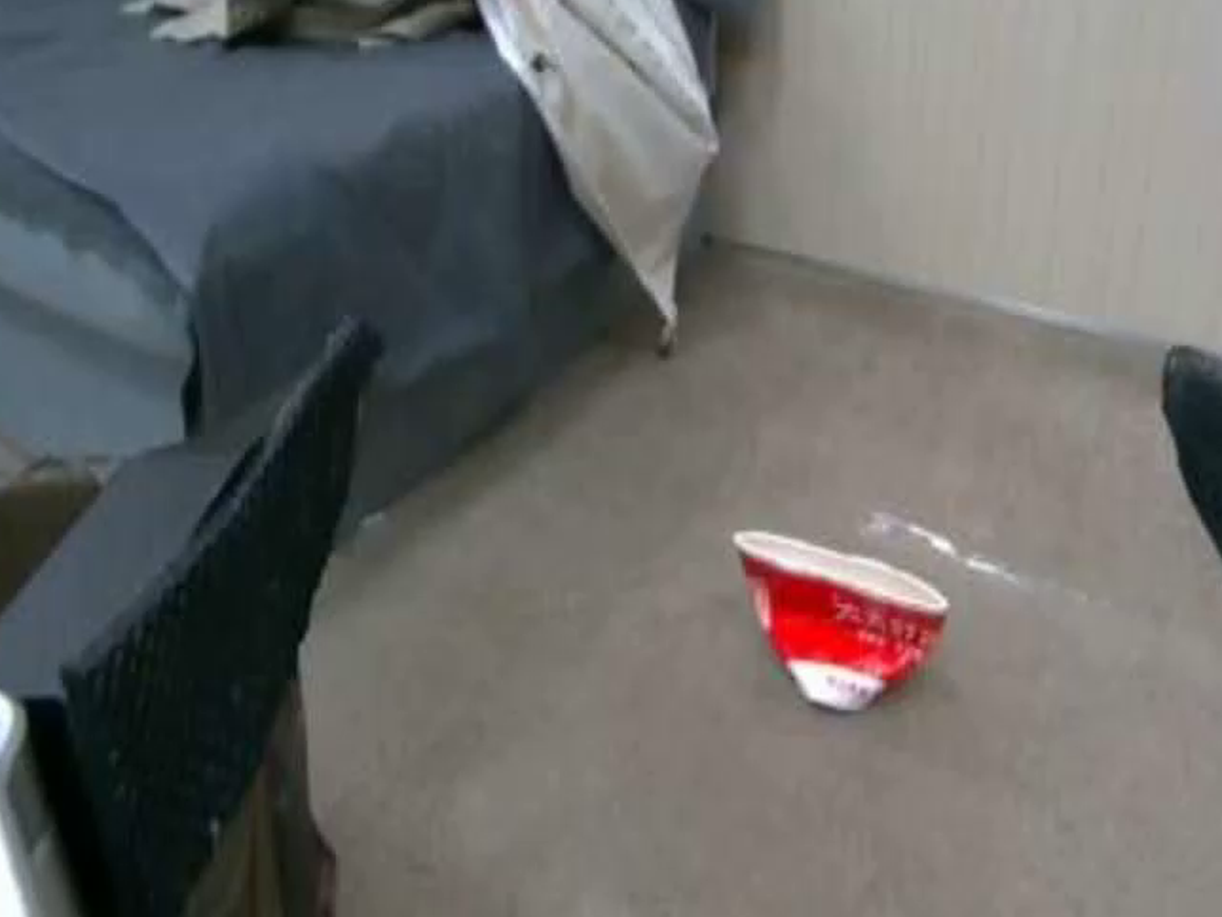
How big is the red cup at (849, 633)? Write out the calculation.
True size ≈ 13.0 cm
Edges: (755, 609), (928, 653)
Size in the image = √((928 − 755)² + (653 − 609)²) = 179 px
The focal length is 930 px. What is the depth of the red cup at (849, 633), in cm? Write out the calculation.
Depth = focal length × true size ÷ size in the image = 930 × 13.0 ÷ 179 = 67.5 cm
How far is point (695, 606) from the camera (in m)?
0.780
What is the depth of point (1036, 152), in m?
1.106
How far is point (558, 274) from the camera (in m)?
0.960
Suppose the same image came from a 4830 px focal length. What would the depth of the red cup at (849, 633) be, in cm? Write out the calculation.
Depth = focal length × true size ÷ size in the image = 4830 × 13.0 ÷ 179 = 350.8 cm
